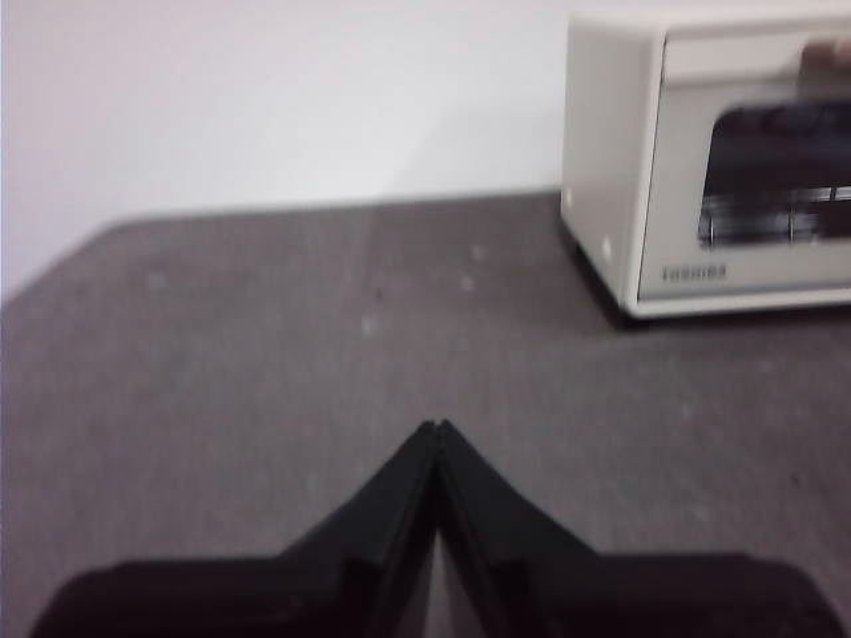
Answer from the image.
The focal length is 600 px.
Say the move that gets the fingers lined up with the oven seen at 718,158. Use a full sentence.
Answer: To center the oven seen at 718,158 on the tool axis, the gripper moves 162 mm to the right and 36 mm up.
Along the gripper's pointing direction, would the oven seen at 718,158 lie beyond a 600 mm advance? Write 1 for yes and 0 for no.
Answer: 0
